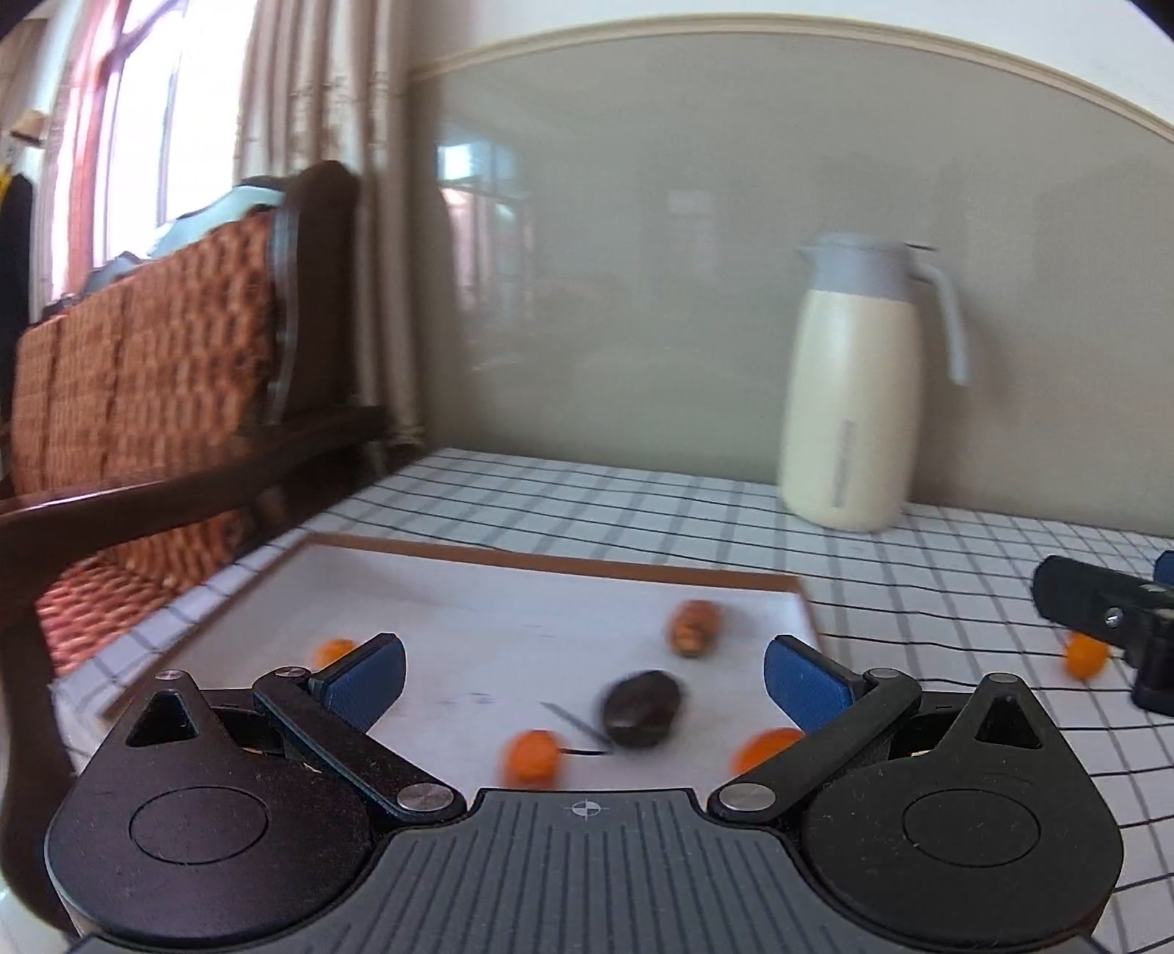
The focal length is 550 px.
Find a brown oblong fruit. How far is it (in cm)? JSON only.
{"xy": [694, 626], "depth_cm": 30.3}
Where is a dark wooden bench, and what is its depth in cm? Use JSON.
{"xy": [147, 412], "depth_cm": 63.9}
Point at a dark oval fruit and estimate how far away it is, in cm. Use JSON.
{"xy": [643, 709], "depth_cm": 24.4}
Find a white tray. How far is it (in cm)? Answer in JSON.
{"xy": [478, 588], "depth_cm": 34.3}
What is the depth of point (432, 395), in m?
0.74
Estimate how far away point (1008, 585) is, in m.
0.36
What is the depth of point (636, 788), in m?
0.22
